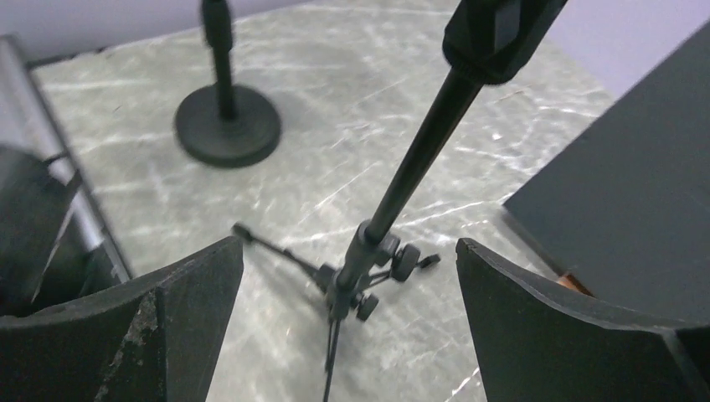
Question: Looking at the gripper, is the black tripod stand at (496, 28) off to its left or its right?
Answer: right

